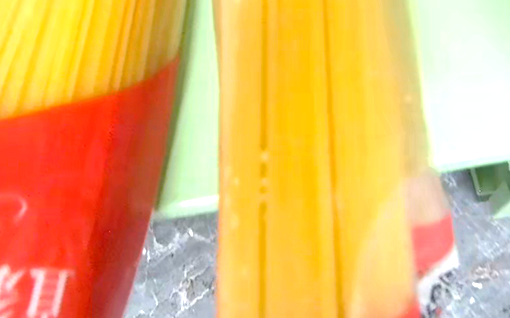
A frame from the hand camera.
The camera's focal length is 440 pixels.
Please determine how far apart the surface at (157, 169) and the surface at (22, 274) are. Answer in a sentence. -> The real-world distance between the surface at (157, 169) and the surface at (22, 274) is approximately 0.040 m.
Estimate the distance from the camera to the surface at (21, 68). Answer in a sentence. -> The surface at (21, 68) sits 0.123 m from the camera.
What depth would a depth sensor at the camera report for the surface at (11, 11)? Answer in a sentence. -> The depth at the surface at (11, 11) is 0.129 m.
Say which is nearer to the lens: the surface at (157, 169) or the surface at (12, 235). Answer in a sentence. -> Out of the surface at (157, 169) and the surface at (12, 235), closest to the camera is the surface at (12, 235).
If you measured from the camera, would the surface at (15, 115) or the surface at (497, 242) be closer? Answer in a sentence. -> Comparing the surface at (15, 115) and the surface at (497, 242), the smaller distance from the camera belongs to the surface at (15, 115).
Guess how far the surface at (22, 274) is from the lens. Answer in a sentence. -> Measured from the camera, the surface at (22, 274) is 0.109 m away.
